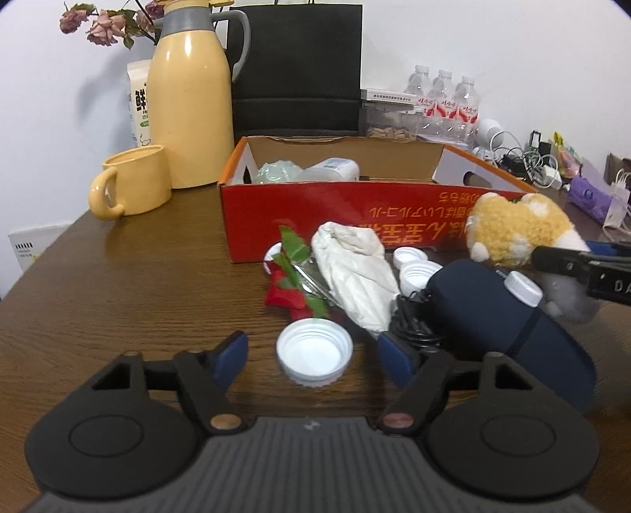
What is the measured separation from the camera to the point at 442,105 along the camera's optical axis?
0.561m

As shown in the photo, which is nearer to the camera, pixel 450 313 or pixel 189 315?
pixel 450 313

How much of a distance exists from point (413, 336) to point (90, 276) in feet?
0.951

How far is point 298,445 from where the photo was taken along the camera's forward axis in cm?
5.2

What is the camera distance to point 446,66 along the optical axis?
0.547 m

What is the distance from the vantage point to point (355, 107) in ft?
1.643

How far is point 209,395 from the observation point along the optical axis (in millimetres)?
70

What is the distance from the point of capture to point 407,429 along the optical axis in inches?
2.22

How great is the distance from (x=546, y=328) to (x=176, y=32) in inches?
21.39

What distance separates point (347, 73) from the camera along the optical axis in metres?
0.465

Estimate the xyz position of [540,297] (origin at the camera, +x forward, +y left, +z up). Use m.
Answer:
(0.148, -0.147, -0.022)

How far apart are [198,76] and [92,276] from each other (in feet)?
1.004

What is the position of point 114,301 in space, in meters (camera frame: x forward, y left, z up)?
(0.204, 0.165, -0.032)

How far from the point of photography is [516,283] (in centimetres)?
15.8

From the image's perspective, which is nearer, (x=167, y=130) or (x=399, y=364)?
(x=399, y=364)

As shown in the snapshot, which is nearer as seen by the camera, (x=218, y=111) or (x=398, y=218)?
(x=398, y=218)

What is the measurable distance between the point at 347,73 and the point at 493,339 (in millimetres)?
515
